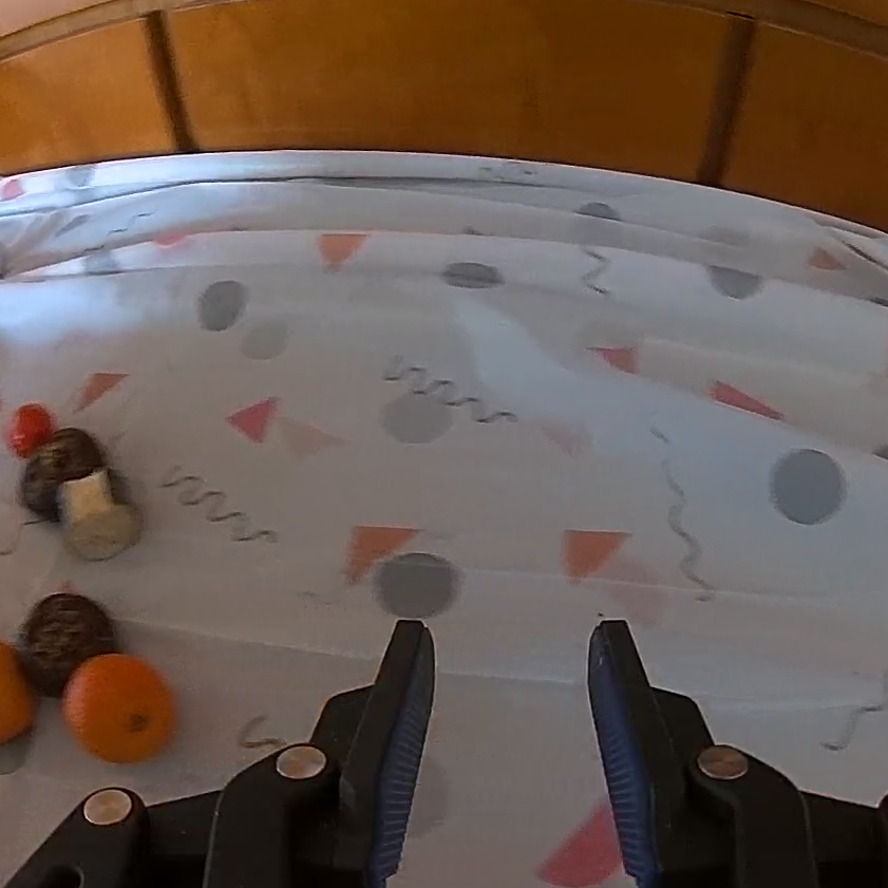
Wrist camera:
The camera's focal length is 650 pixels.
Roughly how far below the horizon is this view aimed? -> approximately 51°
